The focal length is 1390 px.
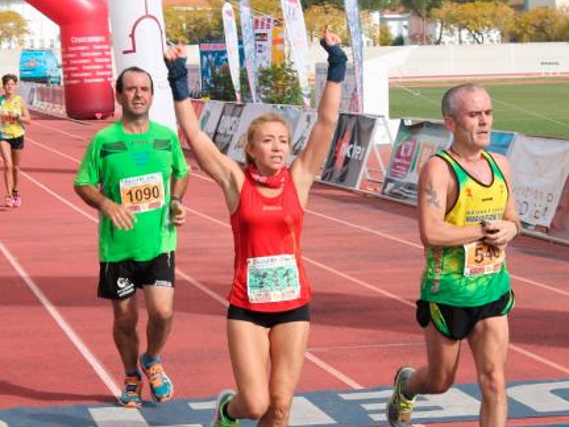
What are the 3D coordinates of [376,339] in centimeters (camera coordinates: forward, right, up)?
(1045, 69, -95)

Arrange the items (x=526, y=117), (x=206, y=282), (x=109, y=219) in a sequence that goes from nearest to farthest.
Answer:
(x=109, y=219) → (x=206, y=282) → (x=526, y=117)

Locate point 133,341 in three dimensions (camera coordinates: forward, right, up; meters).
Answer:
(8.31, -0.90, -0.77)

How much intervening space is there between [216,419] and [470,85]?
2.04 metres

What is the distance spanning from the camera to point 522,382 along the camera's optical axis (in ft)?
28.9

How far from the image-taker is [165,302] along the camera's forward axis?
323 inches

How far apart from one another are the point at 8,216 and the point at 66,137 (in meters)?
18.7

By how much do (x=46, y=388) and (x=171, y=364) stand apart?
1014mm

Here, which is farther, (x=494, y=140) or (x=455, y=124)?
(x=494, y=140)

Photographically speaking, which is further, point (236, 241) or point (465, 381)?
point (465, 381)

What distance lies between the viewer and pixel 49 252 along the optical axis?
15.8 metres

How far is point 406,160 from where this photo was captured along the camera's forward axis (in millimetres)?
20596

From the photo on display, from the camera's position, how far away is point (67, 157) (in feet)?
102

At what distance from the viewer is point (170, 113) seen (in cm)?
2377

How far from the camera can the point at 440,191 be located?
6.48 m

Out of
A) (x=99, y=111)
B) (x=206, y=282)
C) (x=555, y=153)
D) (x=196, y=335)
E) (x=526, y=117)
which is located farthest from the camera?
(x=526, y=117)

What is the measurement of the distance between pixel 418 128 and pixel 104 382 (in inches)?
467

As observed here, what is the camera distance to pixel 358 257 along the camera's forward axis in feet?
49.4

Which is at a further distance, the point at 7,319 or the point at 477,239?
the point at 7,319

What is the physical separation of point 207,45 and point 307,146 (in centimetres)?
3424

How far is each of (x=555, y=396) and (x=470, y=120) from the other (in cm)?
258

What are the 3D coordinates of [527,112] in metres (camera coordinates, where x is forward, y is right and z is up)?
(43.30, 7.61, 3.15)

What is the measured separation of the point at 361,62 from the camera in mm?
27201
